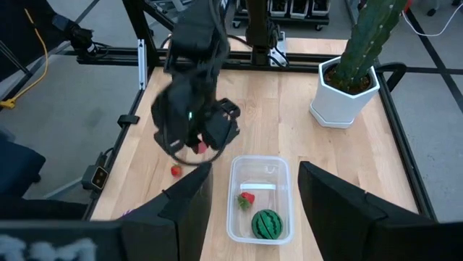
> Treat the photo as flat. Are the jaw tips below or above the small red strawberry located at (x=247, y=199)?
above
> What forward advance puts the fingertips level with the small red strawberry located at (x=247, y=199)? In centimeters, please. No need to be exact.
33
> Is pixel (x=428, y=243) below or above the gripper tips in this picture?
below
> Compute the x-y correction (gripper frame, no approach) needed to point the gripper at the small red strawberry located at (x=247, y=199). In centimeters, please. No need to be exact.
right 2, down 26
